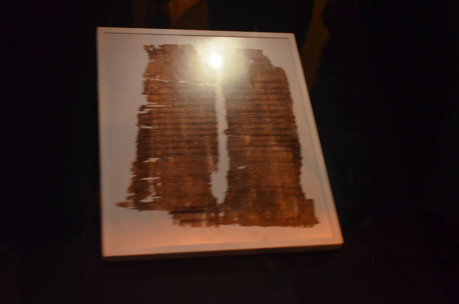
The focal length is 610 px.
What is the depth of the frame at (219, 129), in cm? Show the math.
Edges: (99, 146), (321, 146)
Real size ≈ 24.2 cm
Apparent size = 321 - 99 = 222 px
Distance = focal length * real size / apparent size = 610 * 24.2 / 222 = 66.5 cm
